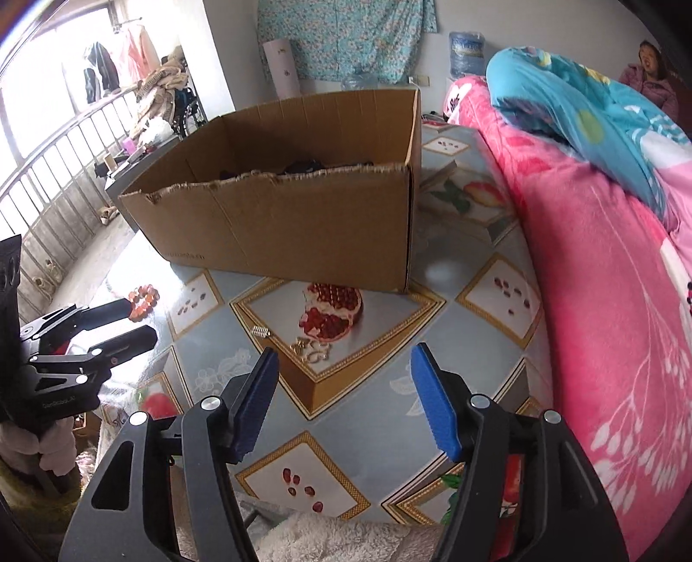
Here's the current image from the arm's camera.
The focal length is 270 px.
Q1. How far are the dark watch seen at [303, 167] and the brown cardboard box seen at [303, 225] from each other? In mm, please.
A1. Roughly 206 millimetres in a straight line.

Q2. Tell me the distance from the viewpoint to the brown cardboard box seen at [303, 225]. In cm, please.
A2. About 17.8 centimetres.

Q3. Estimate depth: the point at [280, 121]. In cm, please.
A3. That's 32.0 centimetres.

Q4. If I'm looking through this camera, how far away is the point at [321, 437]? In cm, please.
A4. It's roughly 15.7 centimetres from the lens.

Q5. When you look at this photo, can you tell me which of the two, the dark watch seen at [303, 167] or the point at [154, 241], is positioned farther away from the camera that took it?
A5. My answer is the dark watch seen at [303, 167].

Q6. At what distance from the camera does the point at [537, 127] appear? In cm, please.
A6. It's about 31.1 centimetres away.

